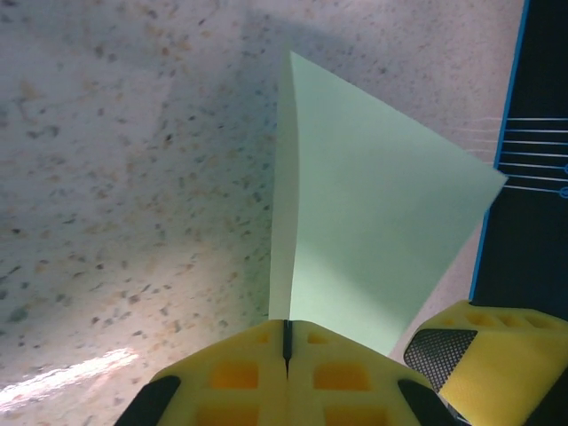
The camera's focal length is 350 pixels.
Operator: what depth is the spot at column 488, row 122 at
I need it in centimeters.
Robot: 43.6 cm
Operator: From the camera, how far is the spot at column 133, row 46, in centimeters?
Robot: 9.3 cm
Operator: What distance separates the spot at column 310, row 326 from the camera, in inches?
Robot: 3.3 in
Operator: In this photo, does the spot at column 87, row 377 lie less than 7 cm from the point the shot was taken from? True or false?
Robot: false
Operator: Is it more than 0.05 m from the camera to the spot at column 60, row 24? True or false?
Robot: true
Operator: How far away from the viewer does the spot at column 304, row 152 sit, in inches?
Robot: 4.7 in
